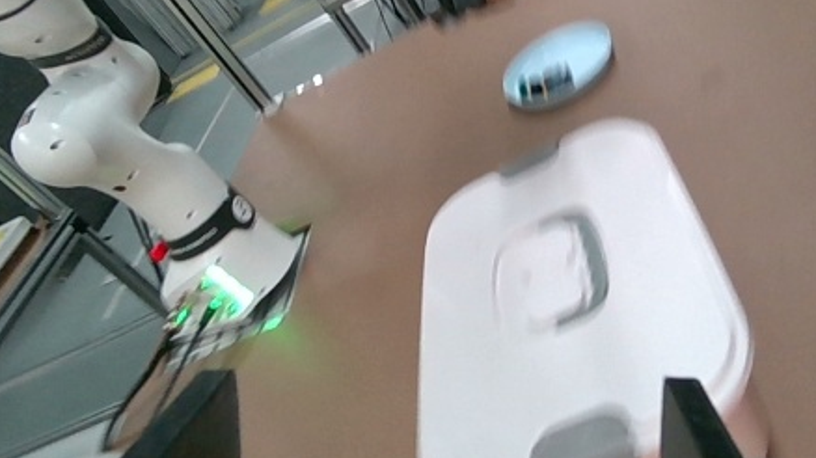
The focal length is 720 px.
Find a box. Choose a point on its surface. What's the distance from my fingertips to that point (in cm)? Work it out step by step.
Where the fingertips would meet: pixel (456, 391), depth ~ 16.4 cm
Box: pixel (580, 285), depth ~ 54.8 cm
Ahead = object depth - fingertip depth = 54.8 - 16.4 = 38.4 cm
Right of the fingertips ~ 6.9 cm
Down from the fingertips ~ 5.9 cm
Distance = sqrt(ahead**2 + right**2 + down**2) = sqrt(38.4**2 + 6.9**2 + 5.9**2) = 39.5 cm
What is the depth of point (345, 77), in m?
1.561
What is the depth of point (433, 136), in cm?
115.9
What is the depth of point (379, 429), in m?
0.734
